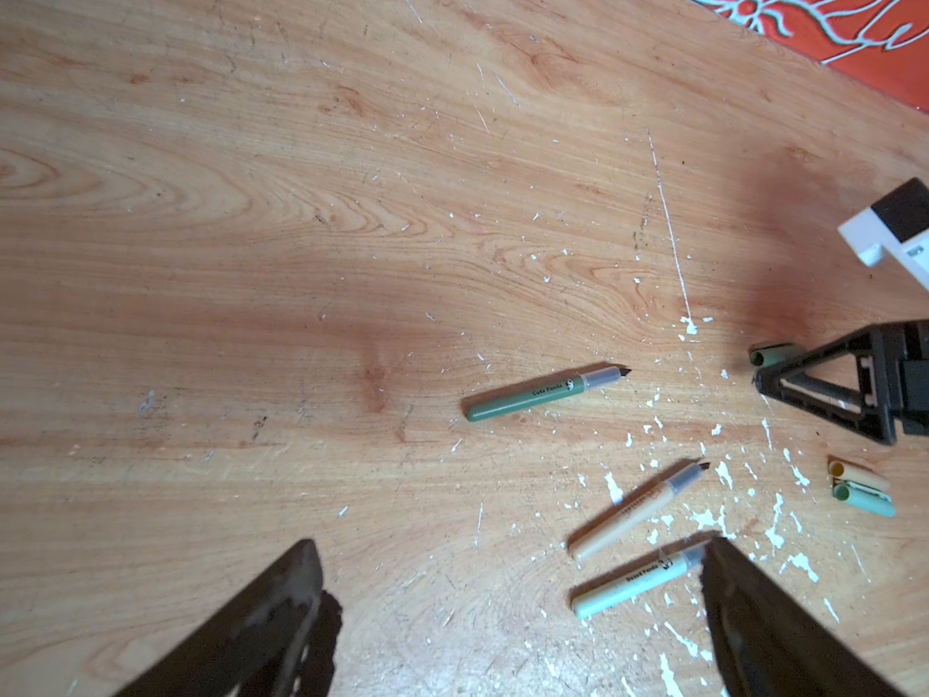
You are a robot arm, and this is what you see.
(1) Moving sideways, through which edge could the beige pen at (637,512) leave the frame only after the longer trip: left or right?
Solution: left
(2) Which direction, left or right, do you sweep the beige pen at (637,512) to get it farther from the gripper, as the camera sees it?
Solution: right
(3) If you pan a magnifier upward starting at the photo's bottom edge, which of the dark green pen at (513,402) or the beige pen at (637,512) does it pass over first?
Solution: the beige pen
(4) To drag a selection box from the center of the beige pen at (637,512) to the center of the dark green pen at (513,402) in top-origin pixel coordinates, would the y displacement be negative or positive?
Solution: negative
